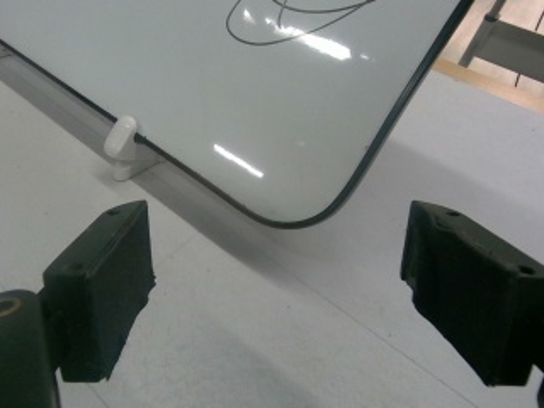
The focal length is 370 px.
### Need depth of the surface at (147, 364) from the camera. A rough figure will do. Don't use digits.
five inches

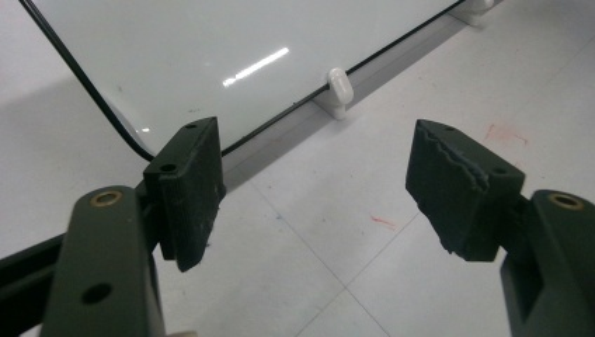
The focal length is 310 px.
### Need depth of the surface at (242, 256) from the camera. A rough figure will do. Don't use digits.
six inches

